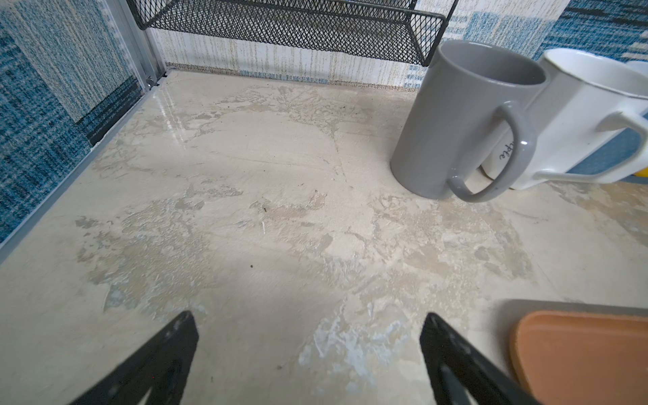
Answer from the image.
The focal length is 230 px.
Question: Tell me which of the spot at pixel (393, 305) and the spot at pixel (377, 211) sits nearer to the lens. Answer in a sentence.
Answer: In the depth comparison of the spot at pixel (393, 305) and the spot at pixel (377, 211), the closer one is the spot at pixel (393, 305).

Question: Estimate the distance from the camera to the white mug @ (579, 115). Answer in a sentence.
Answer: The white mug @ (579, 115) has a depth from the camera of 0.181 m.

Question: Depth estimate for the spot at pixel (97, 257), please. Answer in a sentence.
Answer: Along the camera's viewing axis, the spot at pixel (97, 257) is 0.174 m out.

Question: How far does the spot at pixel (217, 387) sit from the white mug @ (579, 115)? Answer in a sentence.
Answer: The distance separating the white mug @ (579, 115) and the spot at pixel (217, 387) is roughly 0.319 m.

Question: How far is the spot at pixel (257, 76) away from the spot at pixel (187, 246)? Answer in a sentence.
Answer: The straight-line distance between the spot at pixel (257, 76) and the spot at pixel (187, 246) is 0.293 m.

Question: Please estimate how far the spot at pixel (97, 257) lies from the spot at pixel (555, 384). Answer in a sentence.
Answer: A straight line from the spot at pixel (97, 257) to the spot at pixel (555, 384) would be 0.327 m long.

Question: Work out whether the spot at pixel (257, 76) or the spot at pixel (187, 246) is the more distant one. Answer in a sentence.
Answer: Between the spot at pixel (187, 246) and the spot at pixel (257, 76), the one that lies farther from the camera is the spot at pixel (257, 76).

